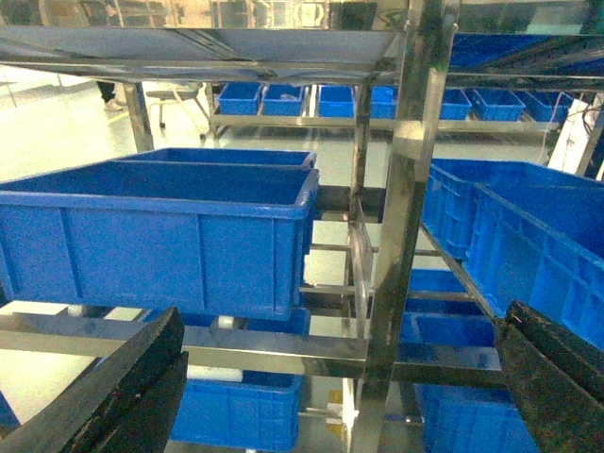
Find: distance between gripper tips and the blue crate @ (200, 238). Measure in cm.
approx. 43.1 cm
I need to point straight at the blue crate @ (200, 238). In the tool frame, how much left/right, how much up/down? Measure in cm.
15.2 cm to the left, then 18.8 cm down
